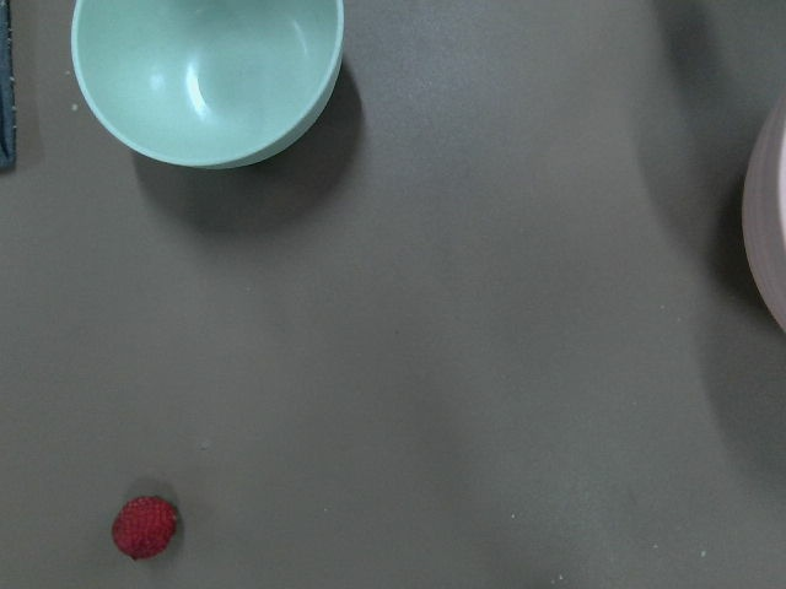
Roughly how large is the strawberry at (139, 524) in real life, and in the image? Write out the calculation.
Physical span ≈ 2.9 cm
Opposite edges: (121, 512), (168, 542)
Span in the image = √((168 − 121)² + (542 − 512)²) = 56 px
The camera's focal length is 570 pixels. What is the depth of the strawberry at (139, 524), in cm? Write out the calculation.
Depth = focal length × physical span / span in the image = 570 × 2.9 / 56 = 29.5 cm
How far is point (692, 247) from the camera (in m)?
0.295
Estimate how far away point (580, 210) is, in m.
0.303
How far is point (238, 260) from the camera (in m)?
0.320
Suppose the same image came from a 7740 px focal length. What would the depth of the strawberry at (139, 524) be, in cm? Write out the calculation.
Depth = focal length × physical span / span in the image = 7740 × 2.9 / 56 = 400.8 cm
